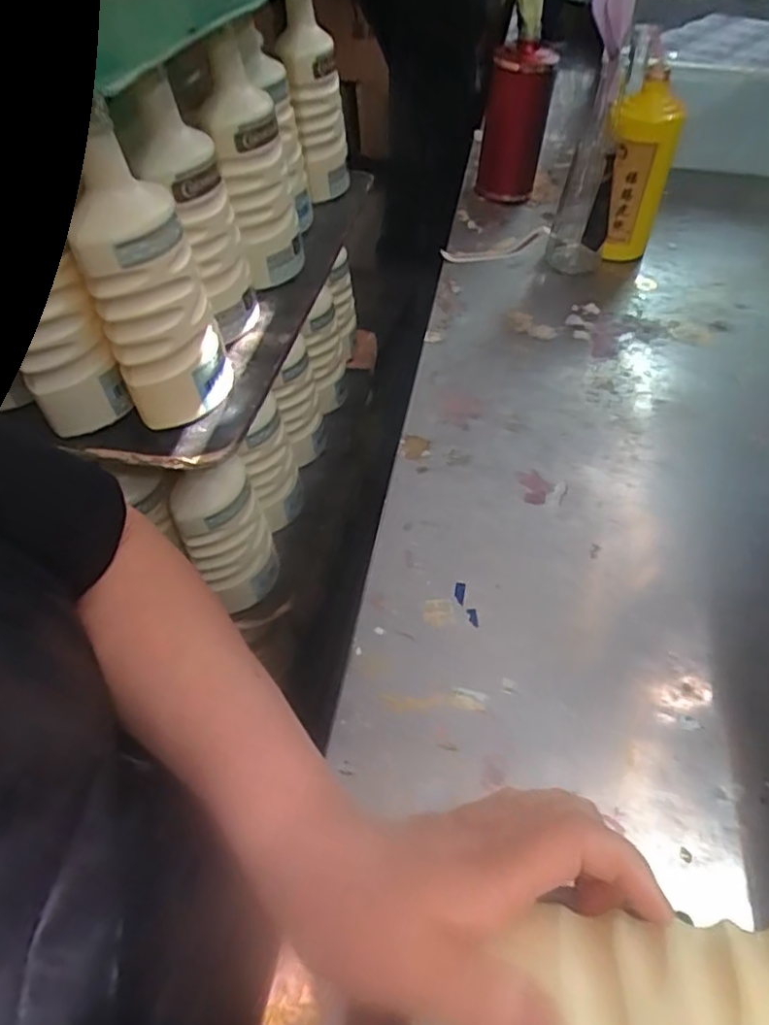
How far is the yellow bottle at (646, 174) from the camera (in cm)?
71.3
